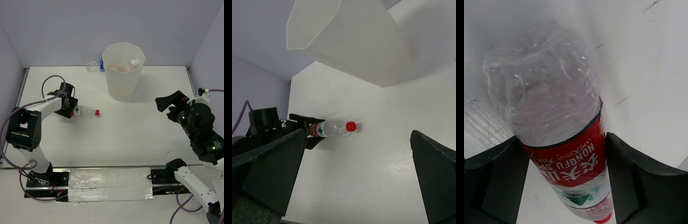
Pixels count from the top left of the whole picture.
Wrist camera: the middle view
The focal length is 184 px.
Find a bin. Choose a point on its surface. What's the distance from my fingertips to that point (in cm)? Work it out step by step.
Where the fingertips would meet: at (357, 134), depth ≈ 14.9 cm
Bin: at (351, 42), depth ≈ 34.6 cm
Ahead = object depth - fingertip depth = 34.6 - 14.9 = 19.7 cm
Right of the fingertips ≈ -1.9 cm
Down from the fingertips ≈ -14.9 cm
Distance = √(ahead² + right² + down²) = √(19.7² + (-1.9)² + (-14.9)²) = 24.8 cm
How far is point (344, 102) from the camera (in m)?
0.662
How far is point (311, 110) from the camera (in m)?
0.793
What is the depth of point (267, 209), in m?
0.093
